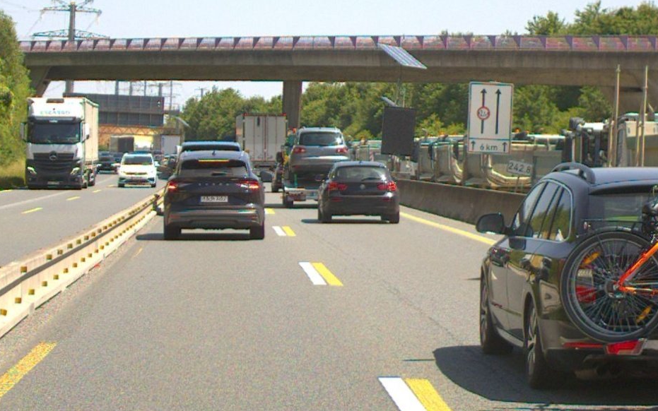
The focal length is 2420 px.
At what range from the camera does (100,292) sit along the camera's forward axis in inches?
1022

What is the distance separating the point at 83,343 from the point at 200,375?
2.77 metres

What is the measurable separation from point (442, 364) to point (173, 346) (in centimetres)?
242

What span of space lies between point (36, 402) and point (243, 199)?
2794 centimetres

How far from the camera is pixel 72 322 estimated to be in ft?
69.8

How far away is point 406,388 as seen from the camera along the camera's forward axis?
15.6m

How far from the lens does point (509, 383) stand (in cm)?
1609

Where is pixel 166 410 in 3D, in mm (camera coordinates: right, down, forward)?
(-948, 1192, 14129)

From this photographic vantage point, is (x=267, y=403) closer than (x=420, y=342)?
Yes

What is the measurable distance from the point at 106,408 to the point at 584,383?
2.92m

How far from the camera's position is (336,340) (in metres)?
19.5

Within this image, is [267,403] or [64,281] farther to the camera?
[64,281]

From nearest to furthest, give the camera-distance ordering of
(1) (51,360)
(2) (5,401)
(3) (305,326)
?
(2) (5,401) < (1) (51,360) < (3) (305,326)

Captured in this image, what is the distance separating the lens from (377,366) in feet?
56.3

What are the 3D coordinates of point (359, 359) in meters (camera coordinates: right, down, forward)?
(0.22, 1.12, 17.75)

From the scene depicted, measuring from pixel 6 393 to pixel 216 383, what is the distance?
152cm

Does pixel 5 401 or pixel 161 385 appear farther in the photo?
pixel 161 385

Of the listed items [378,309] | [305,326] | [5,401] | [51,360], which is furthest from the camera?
[378,309]

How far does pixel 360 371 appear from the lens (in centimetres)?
1689

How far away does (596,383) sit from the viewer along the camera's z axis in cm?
1498

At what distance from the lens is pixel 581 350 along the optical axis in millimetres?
14228

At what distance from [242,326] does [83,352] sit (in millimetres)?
2866

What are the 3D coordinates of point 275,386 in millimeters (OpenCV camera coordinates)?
(-346, 1158, 15555)
